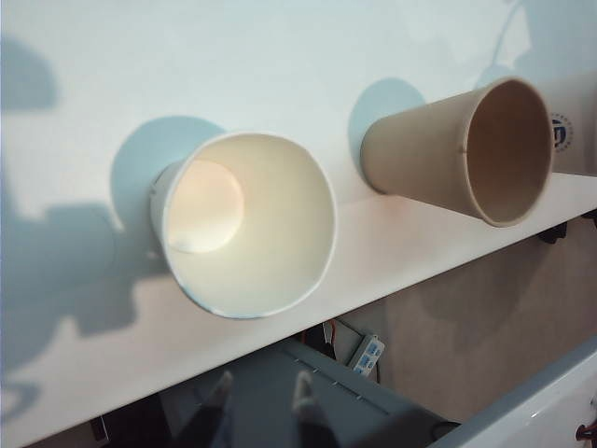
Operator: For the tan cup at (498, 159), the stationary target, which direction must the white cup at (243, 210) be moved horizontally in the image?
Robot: Right
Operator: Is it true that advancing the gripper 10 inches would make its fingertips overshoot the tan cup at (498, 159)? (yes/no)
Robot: Yes
